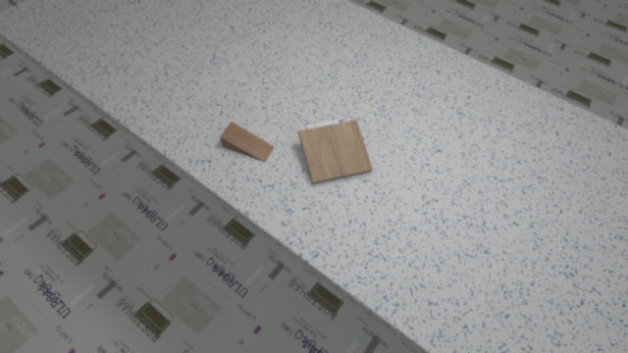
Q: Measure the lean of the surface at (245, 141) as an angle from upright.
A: 71°
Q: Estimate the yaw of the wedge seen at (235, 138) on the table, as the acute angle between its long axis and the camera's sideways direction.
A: 22°
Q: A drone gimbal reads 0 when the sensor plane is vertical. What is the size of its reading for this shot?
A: 55°
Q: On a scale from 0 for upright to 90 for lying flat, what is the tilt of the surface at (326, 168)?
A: 73°
